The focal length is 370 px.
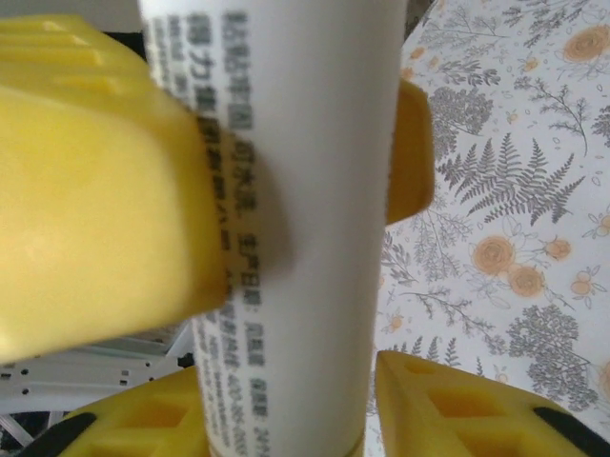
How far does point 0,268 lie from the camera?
0.03 meters

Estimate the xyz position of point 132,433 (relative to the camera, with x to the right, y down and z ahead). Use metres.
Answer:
(-0.028, 0.033, 0.059)

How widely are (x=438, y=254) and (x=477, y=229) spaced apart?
5.0 cm

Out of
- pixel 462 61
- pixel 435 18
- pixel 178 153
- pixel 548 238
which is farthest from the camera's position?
pixel 435 18

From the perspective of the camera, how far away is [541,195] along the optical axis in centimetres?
36.0

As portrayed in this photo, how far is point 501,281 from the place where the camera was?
14.15 inches

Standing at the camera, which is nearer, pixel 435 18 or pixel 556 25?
pixel 556 25

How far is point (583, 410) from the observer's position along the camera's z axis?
0.923 feet

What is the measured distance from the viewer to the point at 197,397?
70 millimetres

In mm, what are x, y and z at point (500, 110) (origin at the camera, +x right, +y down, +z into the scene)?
(223, -135, 425)

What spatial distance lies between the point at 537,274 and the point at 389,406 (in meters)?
0.32

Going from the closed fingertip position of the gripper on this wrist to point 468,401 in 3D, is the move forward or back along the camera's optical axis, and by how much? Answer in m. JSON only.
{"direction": "back", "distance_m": 0.021}

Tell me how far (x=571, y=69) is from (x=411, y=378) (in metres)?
0.44

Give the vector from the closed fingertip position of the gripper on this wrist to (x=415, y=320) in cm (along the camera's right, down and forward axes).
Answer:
(11.8, 6.7, 32.0)

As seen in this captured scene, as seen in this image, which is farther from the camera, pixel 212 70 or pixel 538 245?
pixel 538 245

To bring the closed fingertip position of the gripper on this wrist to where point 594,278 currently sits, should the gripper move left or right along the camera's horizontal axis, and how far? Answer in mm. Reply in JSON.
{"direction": "right", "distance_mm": 237}

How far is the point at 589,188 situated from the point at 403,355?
0.34m

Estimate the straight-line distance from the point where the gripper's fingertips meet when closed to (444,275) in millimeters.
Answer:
347

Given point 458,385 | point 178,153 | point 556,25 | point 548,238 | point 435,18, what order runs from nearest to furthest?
point 178,153 → point 458,385 → point 548,238 → point 556,25 → point 435,18

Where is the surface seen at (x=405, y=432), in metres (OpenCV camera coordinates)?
(0.018, 0.038, 0.069)

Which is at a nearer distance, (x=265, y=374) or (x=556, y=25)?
(x=265, y=374)

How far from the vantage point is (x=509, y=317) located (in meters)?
0.34

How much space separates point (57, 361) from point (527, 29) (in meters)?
0.64

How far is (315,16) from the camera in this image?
0.088 feet

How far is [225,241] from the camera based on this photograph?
0.03 meters

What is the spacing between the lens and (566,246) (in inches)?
12.94

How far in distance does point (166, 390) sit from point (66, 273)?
0.05m
